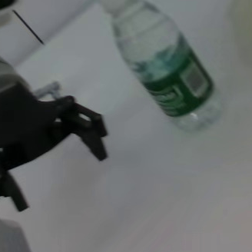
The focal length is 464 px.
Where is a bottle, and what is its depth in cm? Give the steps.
Location: (162, 69)
Edge pixels: (131, 70), (183, 35)
Span in the image = sqrt((183 - 131)**2 + (70 - 35)**2) = 63 px
True span ~ 6.0 cm
Distance = focal length * true span / span in the image = 464 * 6.0 / 63 = 44.2 cm
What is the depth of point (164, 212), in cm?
42.3
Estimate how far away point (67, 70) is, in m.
0.789
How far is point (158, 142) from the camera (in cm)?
50.2
